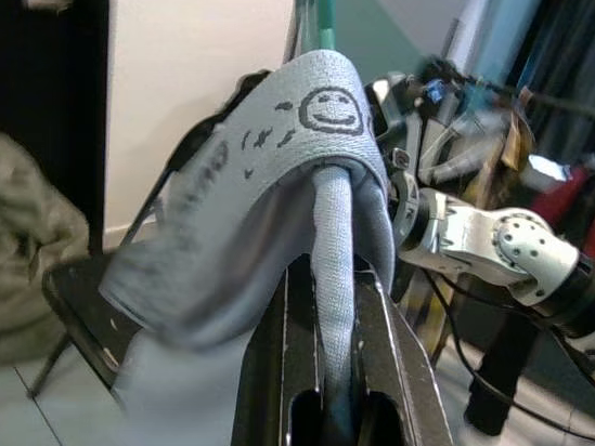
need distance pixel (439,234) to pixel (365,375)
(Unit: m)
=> Best guess: 0.30 m.
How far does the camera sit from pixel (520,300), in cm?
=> It's 37 cm away.
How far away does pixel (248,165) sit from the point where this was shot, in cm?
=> Somewhere near 12 cm.
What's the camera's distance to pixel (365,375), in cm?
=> The depth is 7 cm.
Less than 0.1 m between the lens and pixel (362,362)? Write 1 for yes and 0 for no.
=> 1
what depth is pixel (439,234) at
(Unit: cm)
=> Estimated at 35 cm.
